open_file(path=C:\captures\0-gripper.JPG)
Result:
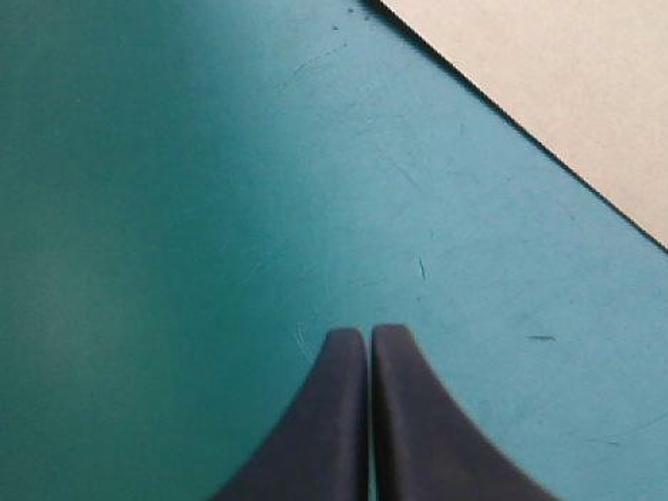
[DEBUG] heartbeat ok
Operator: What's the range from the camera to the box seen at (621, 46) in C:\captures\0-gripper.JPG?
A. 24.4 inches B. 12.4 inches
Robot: B.
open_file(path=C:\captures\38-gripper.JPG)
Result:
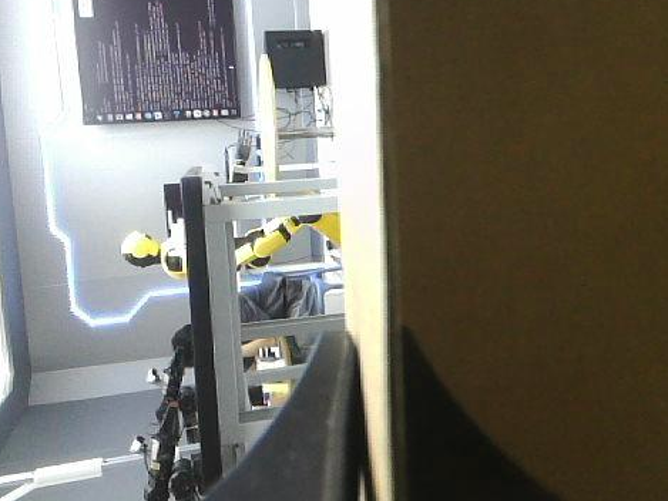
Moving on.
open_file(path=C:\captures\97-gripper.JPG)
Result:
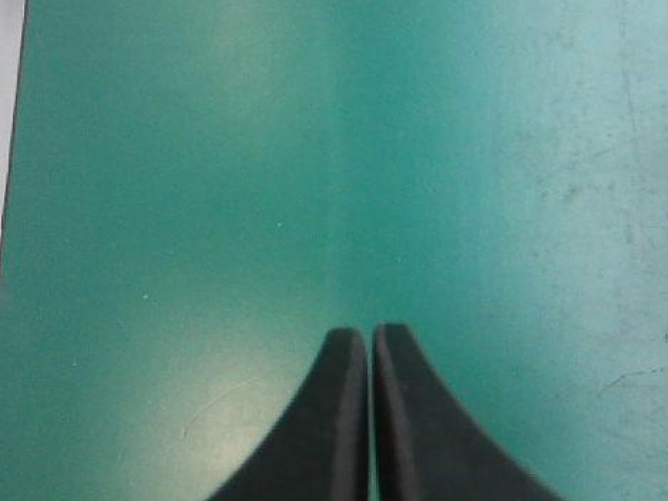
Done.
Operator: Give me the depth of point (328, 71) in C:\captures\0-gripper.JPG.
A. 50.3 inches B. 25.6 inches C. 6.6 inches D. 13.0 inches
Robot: D.
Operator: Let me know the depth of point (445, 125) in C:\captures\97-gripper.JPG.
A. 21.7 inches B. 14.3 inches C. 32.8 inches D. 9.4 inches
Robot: B.
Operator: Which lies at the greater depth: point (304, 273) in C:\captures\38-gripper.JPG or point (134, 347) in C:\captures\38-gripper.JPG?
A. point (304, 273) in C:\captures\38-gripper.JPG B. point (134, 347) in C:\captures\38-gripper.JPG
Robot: B.
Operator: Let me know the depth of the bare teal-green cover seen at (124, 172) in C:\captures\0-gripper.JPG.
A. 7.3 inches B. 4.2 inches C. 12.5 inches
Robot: C.
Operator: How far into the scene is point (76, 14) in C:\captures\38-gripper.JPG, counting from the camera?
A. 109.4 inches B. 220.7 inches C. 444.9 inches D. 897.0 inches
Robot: B.
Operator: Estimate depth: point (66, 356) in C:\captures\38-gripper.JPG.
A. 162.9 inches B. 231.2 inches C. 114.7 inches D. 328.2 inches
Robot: B.
